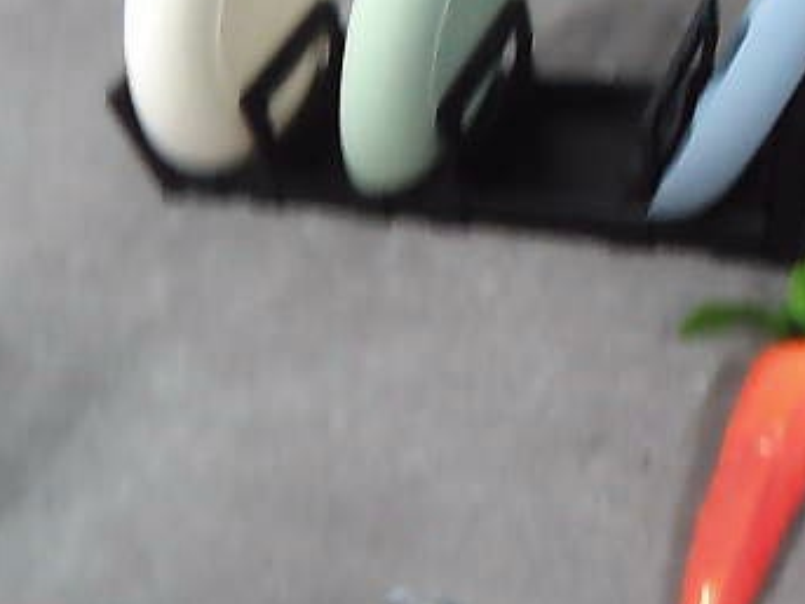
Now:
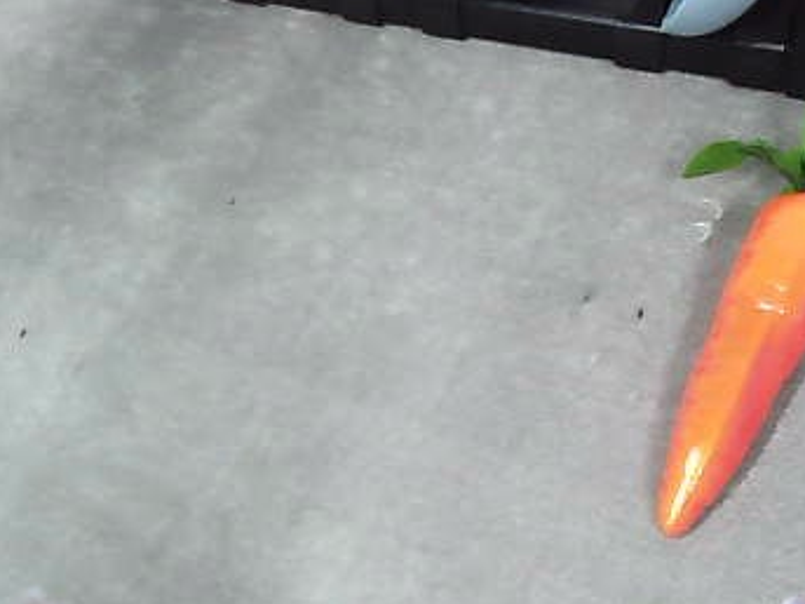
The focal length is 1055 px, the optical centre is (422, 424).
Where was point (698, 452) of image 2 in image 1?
[711, 588]
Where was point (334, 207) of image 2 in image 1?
[350, 377]
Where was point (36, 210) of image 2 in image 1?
[65, 389]
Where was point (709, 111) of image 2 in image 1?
[698, 282]
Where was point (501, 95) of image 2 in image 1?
[503, 276]
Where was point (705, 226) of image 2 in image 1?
[702, 381]
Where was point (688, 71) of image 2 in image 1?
[676, 247]
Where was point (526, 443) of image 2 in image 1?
[542, 587]
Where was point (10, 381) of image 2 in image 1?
[32, 548]
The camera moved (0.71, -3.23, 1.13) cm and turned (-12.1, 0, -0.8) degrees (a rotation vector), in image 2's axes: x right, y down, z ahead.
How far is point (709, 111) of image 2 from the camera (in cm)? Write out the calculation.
Match in image 1: (698, 282)
Lens distortion: small
With the camera's turn undone = (698, 282) rotated by (12.1, 0, 0.8) degrees = (716, 49)
Parallax in y = 49 − 111 = -62 px
Pixels from centre = 49 − 424 = -375 px
Depth = (focal length × move down − pixels from centre × move ahead) ÷ parallax = (1055 × (-3.23) − (-375) × 1.13) ÷ (-62) = (-3407.65 − (-423.75)) ÷ (-62) = -2983.9 ÷ (-62) = 48.1 cm
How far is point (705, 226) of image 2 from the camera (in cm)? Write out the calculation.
Match in image 1: (702, 381)
Lens distortion: small
With the camera's turn undone = (702, 381) rotated by (12.1, 0, 0.8) degrees = (713, 157)
Parallax in y = 157 − 226 = -69 px
Pixels from centre = 157 − 424 = -267 px
Depth = (focal length × move down − pixels from centre × move ahead) ÷ parallax = (1055 × (-3.23) − (-267) × 1.13) ÷ (-69) = (-3407.65 − (-301.71)) ÷ (-69) = -3105.94 ÷ (-69) = 45.0 cm
